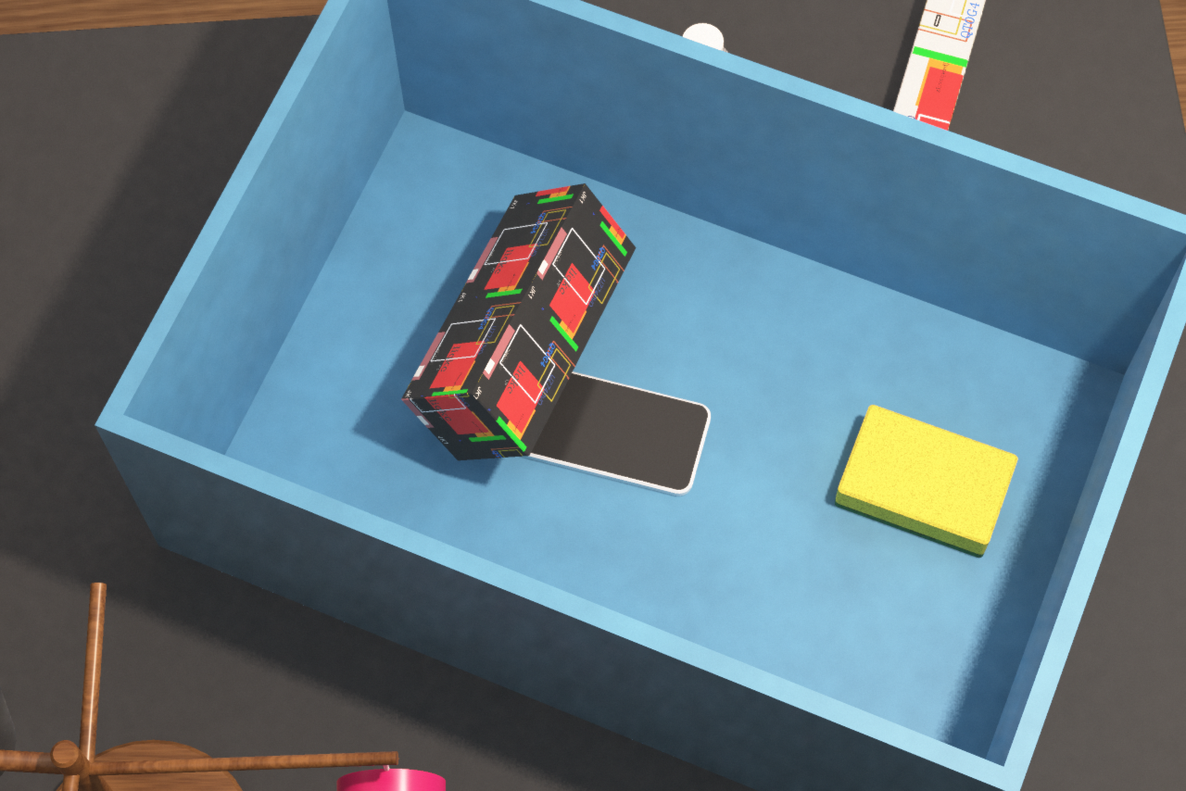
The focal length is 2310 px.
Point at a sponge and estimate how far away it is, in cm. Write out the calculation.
Pixel: (926, 481)
Edge pixels: (851, 454), (1000, 507)
Size in pixels = √((1000 − 851)² + (507 − 454)²) = 158 px
Actual size ≈ 10.9 cm
Depth = focal length × actual size ÷ size in pixels = 2310 × 10.9 ÷ 158 = 159.4 cm
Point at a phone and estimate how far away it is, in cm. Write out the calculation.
Pixel: (624, 434)
Edge pixels: (550, 414), (700, 452)
Size in pixels = √((700 − 550)² + (452 − 414)²) = 155 px
Actual size ≈ 11.1 cm
Depth = focal length × actual size ÷ size in pixels = 2310 × 11.1 ÷ 155 = 165.4 cm
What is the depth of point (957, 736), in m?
1.566
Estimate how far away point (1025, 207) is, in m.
1.524
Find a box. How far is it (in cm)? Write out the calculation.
Pixel: (520, 324)
Edge pixels: (451, 452), (594, 194)
Size in pixels = √((594 − 451)² + (452 − 194)²) = 295 px
Actual size ≈ 21.0 cm
Depth = focal length × actual size ÷ size in pixels = 2310 × 21.0 ÷ 295 = 164.4 cm
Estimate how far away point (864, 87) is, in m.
1.773
